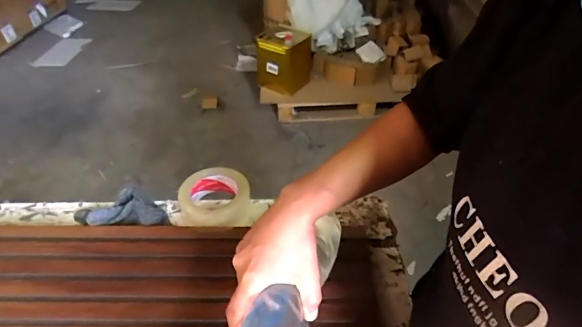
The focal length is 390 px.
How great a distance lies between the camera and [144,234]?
0.584 meters

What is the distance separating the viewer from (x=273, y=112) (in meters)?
2.289

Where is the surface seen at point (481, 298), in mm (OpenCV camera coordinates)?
(121, 85, 248)

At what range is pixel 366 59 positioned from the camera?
2.522 metres

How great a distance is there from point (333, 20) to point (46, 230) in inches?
88.66

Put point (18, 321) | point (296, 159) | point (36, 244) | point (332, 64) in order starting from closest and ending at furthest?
1. point (18, 321)
2. point (36, 244)
3. point (296, 159)
4. point (332, 64)

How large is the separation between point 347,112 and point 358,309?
6.270 feet

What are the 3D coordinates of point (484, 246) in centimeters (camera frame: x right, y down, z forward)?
(12.2, 5.2, 24.6)

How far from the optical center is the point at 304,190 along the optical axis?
39.6cm

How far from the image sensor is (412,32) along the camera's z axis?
8.719 feet

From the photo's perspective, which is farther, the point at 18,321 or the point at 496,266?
the point at 18,321

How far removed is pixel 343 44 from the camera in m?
2.632

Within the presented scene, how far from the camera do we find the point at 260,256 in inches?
14.88

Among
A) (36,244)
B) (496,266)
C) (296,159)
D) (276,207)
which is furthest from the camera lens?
(296,159)

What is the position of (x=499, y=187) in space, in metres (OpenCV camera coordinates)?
(0.131, 0.015, 0.245)

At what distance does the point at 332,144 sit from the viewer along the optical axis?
2176mm

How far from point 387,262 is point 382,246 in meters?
0.030

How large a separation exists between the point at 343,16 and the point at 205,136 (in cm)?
121.6

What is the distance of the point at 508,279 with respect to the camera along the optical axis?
0.229 m

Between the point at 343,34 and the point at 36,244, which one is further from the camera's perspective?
the point at 343,34

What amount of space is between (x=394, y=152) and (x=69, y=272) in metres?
0.456

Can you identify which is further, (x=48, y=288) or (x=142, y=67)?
(x=142, y=67)

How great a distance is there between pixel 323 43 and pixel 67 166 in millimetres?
1644
